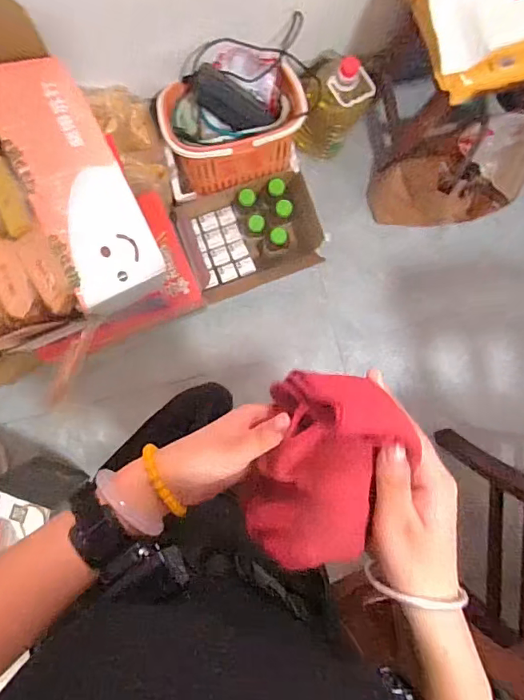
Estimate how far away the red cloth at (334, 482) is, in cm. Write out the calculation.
Endpoints: (303, 370), (303, 571)
True size ~ 13.6 cm
Apparent size = 571 - 370 = 201 px
Focal length ~ 480 px
Distance from the camera = focal length * true size / apparent size = 480 * 13.6 / 201 = 32.5 cm
